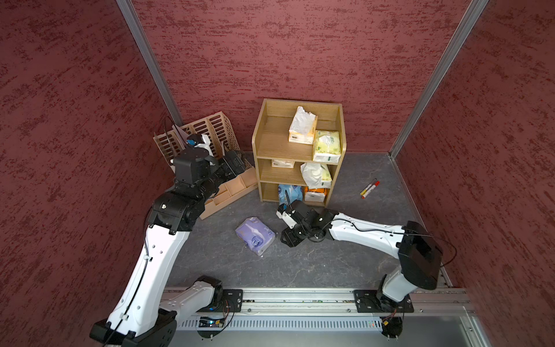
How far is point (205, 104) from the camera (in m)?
1.027
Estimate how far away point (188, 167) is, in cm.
41.0
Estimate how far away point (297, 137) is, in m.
0.797
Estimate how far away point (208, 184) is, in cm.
48.9
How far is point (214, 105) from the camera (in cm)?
103.1
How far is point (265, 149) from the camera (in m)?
0.798
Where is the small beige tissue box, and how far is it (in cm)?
(284, 164), 90.7 cm
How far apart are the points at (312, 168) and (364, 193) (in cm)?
37.2
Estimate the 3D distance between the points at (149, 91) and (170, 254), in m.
0.766
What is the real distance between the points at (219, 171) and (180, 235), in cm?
18.9
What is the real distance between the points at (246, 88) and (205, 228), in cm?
66.0
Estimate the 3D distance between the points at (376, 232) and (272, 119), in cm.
62.5
